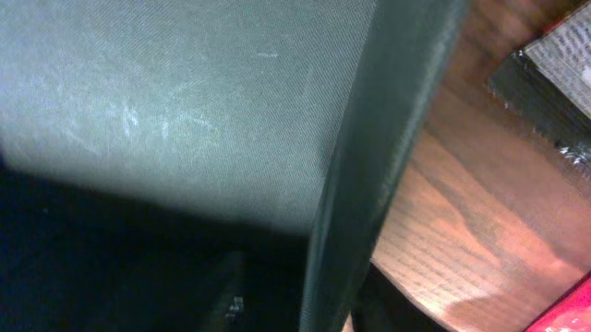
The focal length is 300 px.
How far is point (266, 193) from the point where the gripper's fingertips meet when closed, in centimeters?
5.2

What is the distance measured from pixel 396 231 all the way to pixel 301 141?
0.218ft

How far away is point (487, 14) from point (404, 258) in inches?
4.45

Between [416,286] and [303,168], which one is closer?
[303,168]

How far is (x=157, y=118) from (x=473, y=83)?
132mm

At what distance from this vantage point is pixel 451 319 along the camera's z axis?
0.16 meters

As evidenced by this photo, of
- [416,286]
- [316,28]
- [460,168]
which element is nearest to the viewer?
[316,28]

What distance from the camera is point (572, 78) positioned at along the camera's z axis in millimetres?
114

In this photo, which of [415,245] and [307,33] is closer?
[307,33]

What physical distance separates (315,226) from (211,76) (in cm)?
8.0

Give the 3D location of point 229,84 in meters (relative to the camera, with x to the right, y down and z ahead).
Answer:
(-0.026, -0.032, 0.121)

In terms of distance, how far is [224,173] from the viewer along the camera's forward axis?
13.8 centimetres

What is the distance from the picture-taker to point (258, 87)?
4.74 inches

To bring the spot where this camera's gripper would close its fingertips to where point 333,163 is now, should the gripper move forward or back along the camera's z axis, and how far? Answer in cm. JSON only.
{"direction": "forward", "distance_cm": 3.3}

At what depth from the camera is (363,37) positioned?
0.364 feet

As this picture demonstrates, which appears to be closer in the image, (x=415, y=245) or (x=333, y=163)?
(x=333, y=163)

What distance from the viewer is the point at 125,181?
0.14 meters

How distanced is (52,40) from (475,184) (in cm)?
18.9

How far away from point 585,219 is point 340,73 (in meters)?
0.13

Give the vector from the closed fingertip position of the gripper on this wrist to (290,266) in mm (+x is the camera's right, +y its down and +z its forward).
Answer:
(-1, 17, 58)

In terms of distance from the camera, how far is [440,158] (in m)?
0.13

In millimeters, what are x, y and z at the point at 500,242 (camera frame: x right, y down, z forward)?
(101, 38, 144)

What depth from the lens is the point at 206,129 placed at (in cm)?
13.0

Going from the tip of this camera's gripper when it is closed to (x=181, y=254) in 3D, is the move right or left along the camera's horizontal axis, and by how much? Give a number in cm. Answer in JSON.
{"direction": "left", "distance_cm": 5.7}

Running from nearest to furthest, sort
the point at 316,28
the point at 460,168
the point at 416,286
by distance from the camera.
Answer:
1. the point at 316,28
2. the point at 460,168
3. the point at 416,286

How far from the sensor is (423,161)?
0.435 feet

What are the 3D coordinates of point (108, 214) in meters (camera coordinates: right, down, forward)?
(-0.094, 0.026, 0.152)
